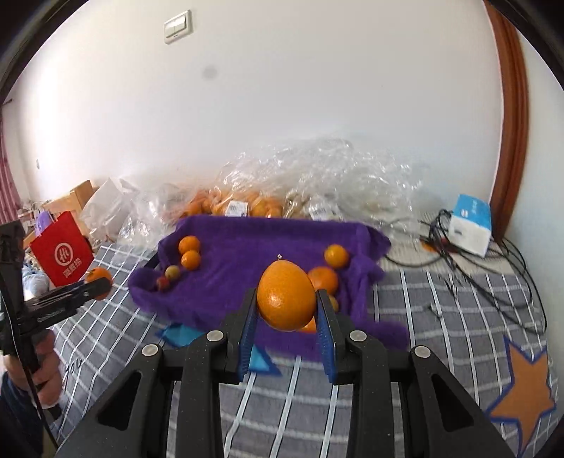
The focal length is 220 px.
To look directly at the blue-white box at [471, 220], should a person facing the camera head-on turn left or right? left
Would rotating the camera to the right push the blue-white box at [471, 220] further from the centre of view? no
